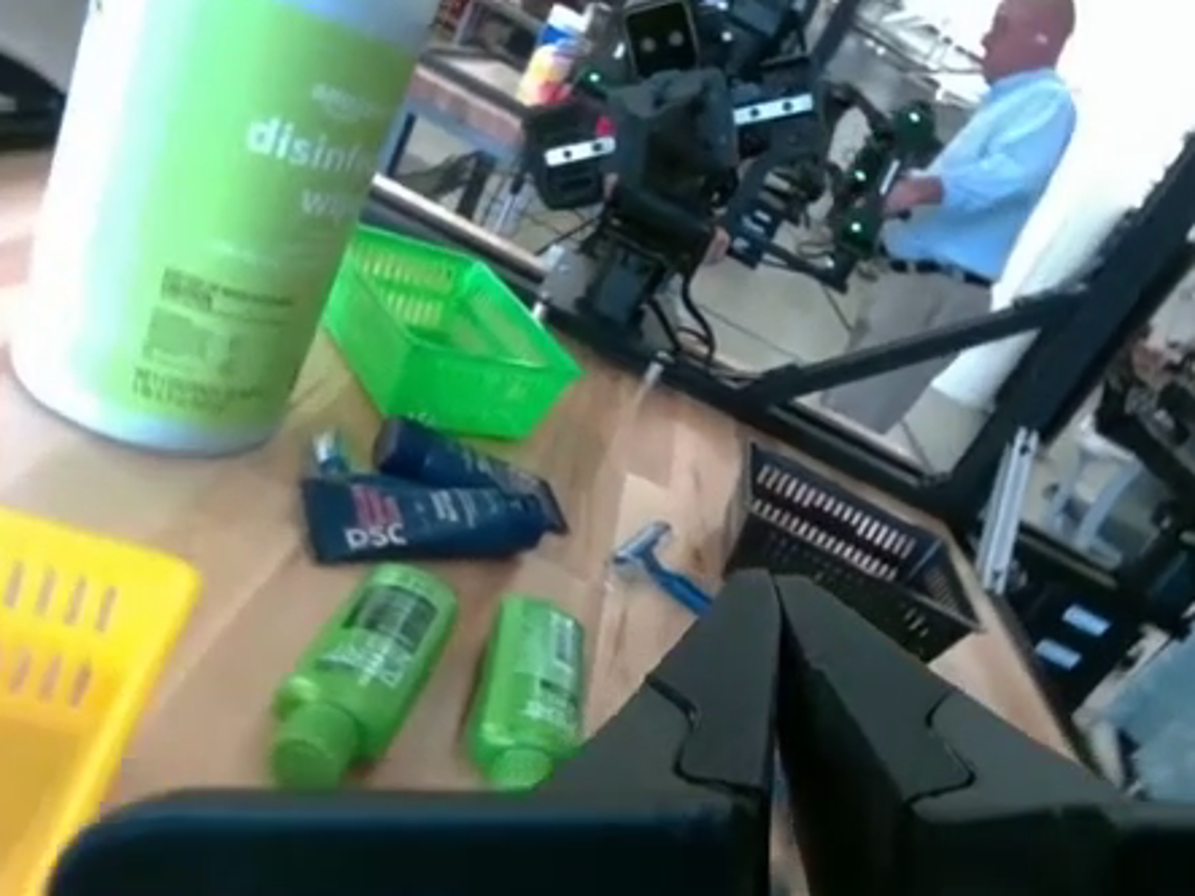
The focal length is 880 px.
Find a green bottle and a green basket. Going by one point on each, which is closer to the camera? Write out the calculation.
Green bottle: at (349, 692), depth ≈ 27.5 cm
Green basket: at (462, 368), depth ≈ 47.3 cm
Depths: 27.5 < 47.3
Closer to the camera: green bottle
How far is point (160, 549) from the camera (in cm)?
31.9
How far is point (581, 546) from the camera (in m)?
0.469
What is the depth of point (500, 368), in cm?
48.4
